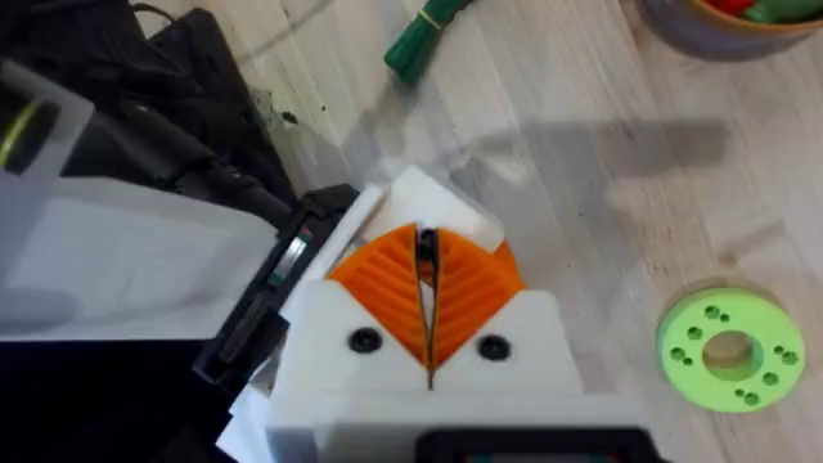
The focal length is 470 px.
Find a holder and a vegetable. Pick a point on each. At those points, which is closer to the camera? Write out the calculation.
Holder: at (432, 199), depth ≈ 19.6 cm
Vegetable: at (425, 32), depth ≈ 33.9 cm
Depths: 19.6 < 33.9
Closer: holder
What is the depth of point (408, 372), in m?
0.119
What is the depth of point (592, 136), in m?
0.345
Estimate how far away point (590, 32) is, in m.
0.334
